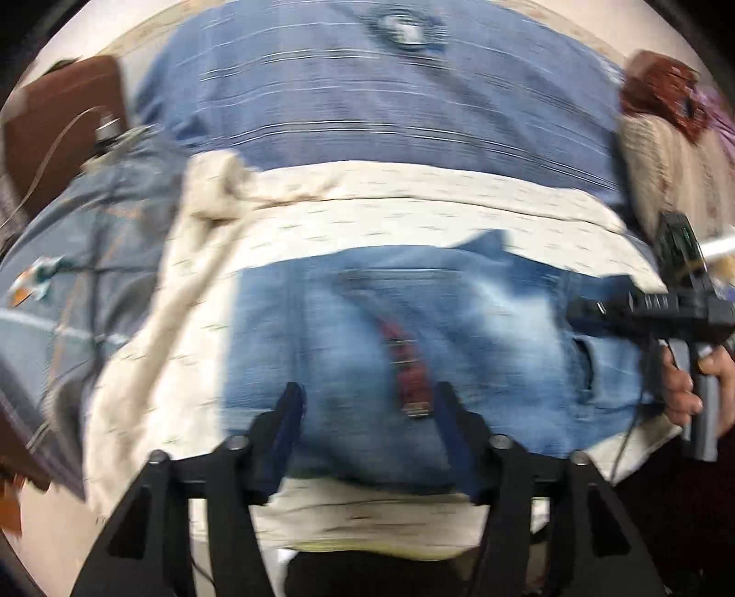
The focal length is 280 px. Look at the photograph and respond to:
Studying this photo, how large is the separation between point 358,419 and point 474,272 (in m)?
0.17

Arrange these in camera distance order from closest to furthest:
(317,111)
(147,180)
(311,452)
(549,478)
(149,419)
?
(549,478) < (311,452) < (149,419) < (147,180) < (317,111)

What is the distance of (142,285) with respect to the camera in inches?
9.88

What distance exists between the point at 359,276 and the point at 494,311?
12.7 cm

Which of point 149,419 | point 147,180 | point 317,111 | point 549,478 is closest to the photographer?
point 549,478

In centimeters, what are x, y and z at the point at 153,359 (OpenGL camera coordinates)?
(-20.4, -4.3, -21.0)

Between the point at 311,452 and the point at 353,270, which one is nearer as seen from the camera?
the point at 311,452

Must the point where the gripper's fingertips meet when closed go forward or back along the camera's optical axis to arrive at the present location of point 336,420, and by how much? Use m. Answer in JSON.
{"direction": "forward", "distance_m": 0.042}

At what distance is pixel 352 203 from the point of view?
409 millimetres

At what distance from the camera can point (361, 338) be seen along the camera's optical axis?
20.4 centimetres

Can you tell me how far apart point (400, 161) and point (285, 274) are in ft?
1.16

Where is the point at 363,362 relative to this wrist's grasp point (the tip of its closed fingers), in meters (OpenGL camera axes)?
(-0.002, 0.002, -0.065)

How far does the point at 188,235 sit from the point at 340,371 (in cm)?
28.9

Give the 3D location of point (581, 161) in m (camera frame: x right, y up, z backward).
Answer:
(0.484, 0.347, -0.424)

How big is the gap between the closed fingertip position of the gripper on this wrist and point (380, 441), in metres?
0.06

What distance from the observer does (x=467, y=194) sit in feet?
1.39

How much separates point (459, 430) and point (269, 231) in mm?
360

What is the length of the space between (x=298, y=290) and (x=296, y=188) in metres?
0.27

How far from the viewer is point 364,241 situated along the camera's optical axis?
346 millimetres

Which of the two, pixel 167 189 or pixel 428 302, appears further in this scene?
pixel 167 189

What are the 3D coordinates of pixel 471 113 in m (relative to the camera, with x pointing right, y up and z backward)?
(0.195, 0.376, -0.400)

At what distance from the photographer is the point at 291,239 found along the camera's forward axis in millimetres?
352

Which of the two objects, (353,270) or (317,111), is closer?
(353,270)

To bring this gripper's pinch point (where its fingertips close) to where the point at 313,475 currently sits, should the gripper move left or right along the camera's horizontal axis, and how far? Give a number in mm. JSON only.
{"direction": "left", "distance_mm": 36}

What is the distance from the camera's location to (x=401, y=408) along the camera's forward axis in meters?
0.18

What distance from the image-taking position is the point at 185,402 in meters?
0.21

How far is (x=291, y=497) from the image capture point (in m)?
0.18
